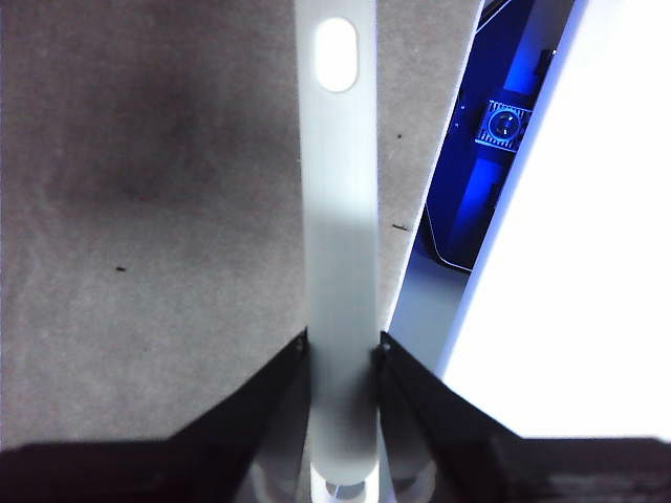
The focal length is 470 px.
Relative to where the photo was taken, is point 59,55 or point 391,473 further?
point 59,55

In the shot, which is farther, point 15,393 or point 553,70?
point 15,393

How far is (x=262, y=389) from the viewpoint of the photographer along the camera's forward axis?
96 millimetres

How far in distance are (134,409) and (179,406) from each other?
0.094ft

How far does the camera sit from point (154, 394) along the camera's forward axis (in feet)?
0.944

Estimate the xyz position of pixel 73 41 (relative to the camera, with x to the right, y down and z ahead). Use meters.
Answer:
(-0.139, -0.109, 0.246)

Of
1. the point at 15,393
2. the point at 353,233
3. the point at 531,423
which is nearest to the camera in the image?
the point at 353,233

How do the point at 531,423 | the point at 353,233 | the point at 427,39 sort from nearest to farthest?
the point at 353,233, the point at 427,39, the point at 531,423

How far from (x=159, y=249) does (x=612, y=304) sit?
0.816ft

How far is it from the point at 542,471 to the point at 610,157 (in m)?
0.229

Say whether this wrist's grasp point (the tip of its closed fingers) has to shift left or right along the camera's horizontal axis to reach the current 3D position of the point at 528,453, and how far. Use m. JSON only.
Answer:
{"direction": "right", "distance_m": 0.022}

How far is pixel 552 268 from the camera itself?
25.4 centimetres

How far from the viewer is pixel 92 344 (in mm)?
283

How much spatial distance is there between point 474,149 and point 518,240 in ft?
2.203

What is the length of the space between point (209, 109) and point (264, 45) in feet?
0.141

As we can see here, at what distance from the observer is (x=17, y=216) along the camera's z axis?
0.884ft

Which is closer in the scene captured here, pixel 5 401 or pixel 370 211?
pixel 370 211

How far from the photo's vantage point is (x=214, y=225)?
26.2 cm

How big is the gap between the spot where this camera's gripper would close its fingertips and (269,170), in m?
0.144

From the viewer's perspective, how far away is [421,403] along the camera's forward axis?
0.295 feet

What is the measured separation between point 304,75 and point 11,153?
0.235 metres

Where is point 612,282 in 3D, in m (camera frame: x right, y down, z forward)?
(0.143, 0.016, 0.254)

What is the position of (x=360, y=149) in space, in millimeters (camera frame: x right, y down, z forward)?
(4, -23, 107)

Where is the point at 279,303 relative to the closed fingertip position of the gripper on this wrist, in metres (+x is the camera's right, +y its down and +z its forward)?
(-0.036, 0.002, 0.136)

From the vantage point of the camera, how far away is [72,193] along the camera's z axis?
0.264 metres

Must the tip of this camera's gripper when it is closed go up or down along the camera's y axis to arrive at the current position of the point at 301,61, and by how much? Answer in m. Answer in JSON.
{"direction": "up", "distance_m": 0.069}

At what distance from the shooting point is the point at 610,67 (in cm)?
23.0
